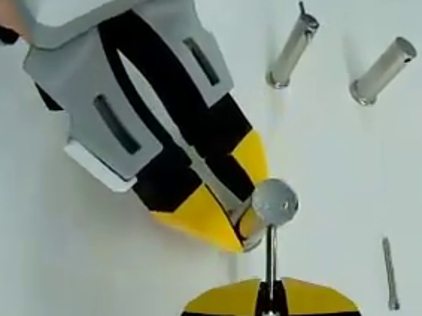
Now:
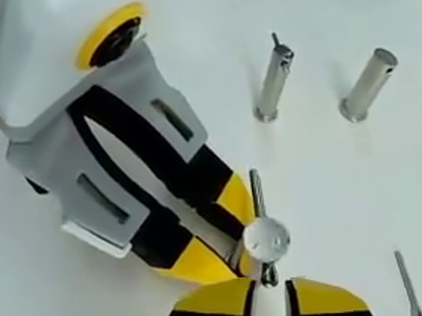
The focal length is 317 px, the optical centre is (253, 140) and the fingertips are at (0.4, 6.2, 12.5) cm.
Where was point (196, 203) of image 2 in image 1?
[207, 153]
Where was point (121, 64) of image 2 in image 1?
out of view
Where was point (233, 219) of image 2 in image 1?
[244, 175]
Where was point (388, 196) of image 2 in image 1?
[385, 182]
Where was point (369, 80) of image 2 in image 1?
[384, 66]
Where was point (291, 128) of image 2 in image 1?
[301, 99]
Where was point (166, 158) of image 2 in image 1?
[188, 99]
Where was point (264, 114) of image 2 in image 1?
[276, 80]
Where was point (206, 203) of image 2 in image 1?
[220, 153]
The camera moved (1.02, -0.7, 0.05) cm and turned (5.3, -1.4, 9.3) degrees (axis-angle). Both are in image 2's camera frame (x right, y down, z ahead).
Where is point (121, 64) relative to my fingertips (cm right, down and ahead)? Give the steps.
In image 1: out of view, so can't triangulate
Depth by eye ≈ 13.4 cm
Right of the camera ≈ -6.1 cm
Down from the camera ≈ -3.5 cm
Offset = (right, down, depth) - fingertips = (-6.1, -3.5, 13.4) - (0.4, 6.2, 12.5) = (-6.5, -9.7, 0.9) cm
Between the fingers? no
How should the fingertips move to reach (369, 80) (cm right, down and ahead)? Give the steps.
In image 1: (384, 66)
Lens distortion: too large to triangulate
Depth by eye ≈ 22.1 cm
Right of the camera ≈ 8.6 cm
Down from the camera ≈ -4.5 cm
Offset = (right, down, depth) - fingertips = (8.6, -4.5, 22.1) - (0.4, 6.2, 12.5) = (8.2, -10.7, 9.6) cm
Between the fingers? no
